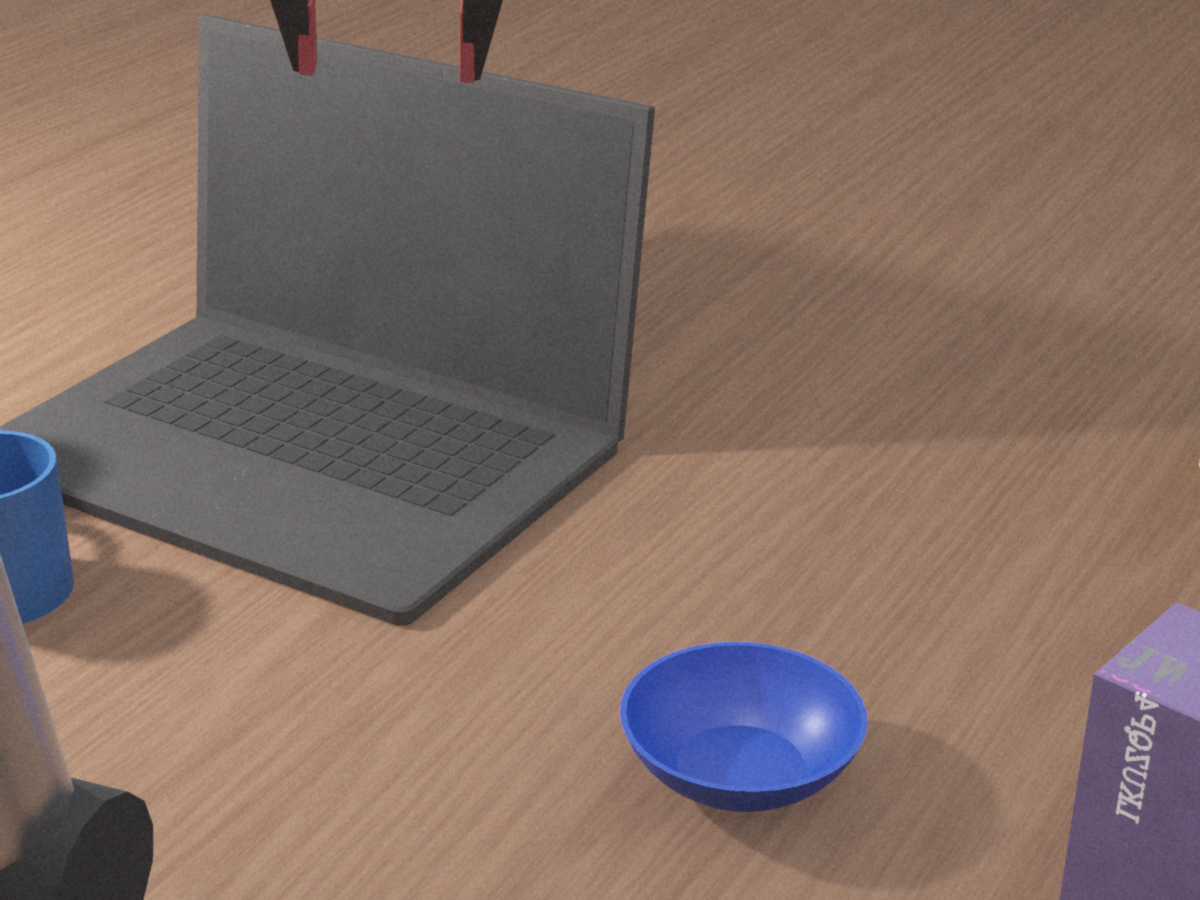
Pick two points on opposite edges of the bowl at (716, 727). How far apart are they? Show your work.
True size ≈ 11.4 cm
Edges: (622, 727), (866, 727)
Apparent size = 866 - 622 = 244 px
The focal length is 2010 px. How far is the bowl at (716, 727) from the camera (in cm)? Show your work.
Depth = focal length × true size / apparent size = 2010 × 11.4 / 244 = 93.9 cm
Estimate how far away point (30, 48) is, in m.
1.903
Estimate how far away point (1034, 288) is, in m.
1.440
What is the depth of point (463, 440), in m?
1.217
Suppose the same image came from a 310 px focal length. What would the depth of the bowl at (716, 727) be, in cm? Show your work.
Depth = focal length × true size / apparent size = 310 × 11.4 / 244 = 14.5 cm
